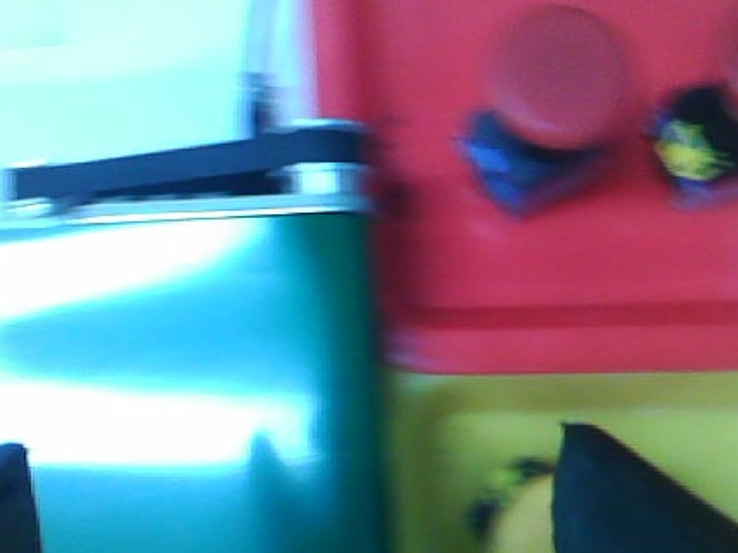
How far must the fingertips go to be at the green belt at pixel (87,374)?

Around 12.6 centimetres

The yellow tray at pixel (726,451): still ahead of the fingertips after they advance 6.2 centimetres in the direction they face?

Yep

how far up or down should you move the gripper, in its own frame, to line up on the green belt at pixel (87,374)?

3.6 centimetres down

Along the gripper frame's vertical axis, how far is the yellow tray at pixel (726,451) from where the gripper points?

7.9 centimetres down

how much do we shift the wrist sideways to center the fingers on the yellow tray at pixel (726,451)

13.7 centimetres to the right

